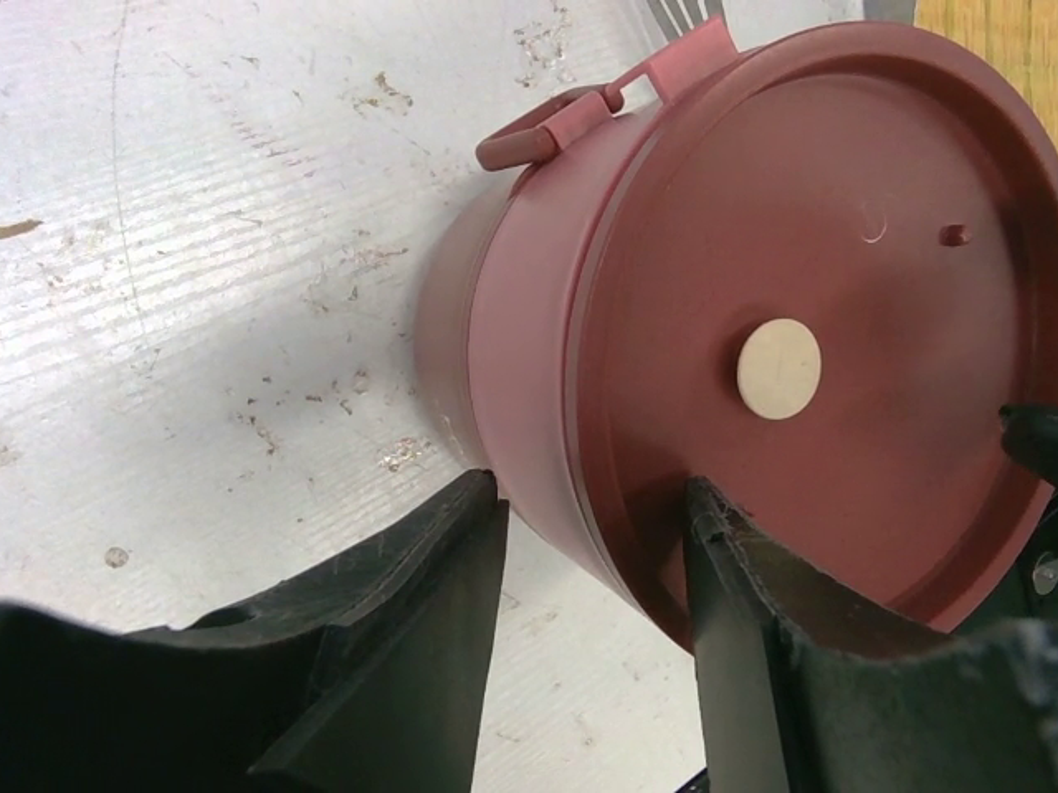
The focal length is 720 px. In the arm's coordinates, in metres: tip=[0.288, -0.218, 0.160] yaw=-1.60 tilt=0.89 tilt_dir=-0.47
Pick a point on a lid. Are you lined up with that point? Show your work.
Lid: at (842, 202)
Where the gripper would land if it went straight down: (588, 486)
Offset right in the image ≈ 0.055 m
Offset up in the image ≈ 0.061 m
Image right, in the arm's axes = (cos(yaw), sin(yaw)) = (cos(-1.60), sin(-1.60)) = (-0.029, -1.000)
Image up, in the arm's axes = (-sin(yaw), cos(yaw)) = (1.000, -0.029)
Move = offset right × image right + offset up × image up = 0.055 × (-0.029, -1.000) + 0.061 × (1.000, -0.029) = (0.059, -0.057) m
New position = tip + move = (0.288, -0.218) + (0.059, -0.057) = (0.347, -0.275) m
Length of the move = √(0.059² + (-0.057)²) = 0.082 m
Lined up (within 0.02 m)? 0.082 ≥ 0.02, so no
